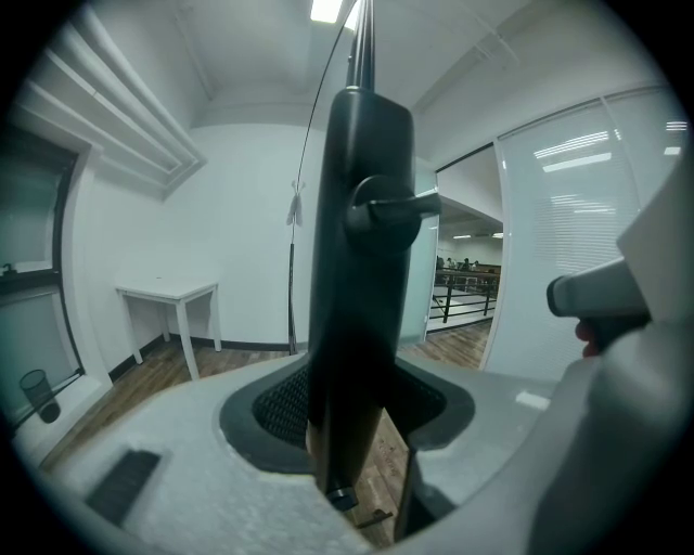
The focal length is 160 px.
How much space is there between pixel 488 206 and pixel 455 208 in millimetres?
721

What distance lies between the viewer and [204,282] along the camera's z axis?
1313mm

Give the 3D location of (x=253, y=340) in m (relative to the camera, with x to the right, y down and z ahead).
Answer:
(-1.039, 0.721, 1.574)

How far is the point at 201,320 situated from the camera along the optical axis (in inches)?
54.74

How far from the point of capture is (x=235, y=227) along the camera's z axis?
55.80 inches

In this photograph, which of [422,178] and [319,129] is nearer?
[319,129]

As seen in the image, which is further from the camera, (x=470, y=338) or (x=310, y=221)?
(x=470, y=338)

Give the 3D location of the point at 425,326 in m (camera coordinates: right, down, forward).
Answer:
(1.048, 0.699, 2.035)

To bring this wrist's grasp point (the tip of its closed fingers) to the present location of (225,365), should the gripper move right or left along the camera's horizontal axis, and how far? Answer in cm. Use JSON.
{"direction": "left", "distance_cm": 120.1}

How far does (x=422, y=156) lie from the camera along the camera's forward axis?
6.185ft

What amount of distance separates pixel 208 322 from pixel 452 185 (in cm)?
383.2

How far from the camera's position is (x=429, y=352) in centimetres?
179.6

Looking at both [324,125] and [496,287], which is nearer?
[324,125]

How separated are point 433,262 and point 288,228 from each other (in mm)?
1765

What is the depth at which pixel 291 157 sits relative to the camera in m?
1.458

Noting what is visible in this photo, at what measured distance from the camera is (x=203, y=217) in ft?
4.300

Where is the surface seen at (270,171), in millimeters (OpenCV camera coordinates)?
(-800, -1071, 1430)

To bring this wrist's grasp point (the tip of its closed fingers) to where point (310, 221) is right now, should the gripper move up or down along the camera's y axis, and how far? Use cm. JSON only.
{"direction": "up", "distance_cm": 59.7}

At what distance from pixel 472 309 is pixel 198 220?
4.642 metres

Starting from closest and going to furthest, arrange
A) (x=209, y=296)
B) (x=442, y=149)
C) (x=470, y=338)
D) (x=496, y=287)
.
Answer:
1. (x=209, y=296)
2. (x=442, y=149)
3. (x=470, y=338)
4. (x=496, y=287)

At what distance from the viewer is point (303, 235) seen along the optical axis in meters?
1.583

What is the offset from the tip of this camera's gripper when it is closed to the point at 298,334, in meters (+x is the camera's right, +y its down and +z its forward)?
(-0.546, 0.594, 1.575)

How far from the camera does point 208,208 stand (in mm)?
1315

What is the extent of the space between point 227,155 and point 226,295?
151.4 centimetres

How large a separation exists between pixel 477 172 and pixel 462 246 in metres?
1.534

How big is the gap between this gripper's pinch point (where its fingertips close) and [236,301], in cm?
182.1

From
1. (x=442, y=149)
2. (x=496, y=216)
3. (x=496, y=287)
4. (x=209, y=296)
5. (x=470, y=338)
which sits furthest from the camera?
(x=496, y=287)
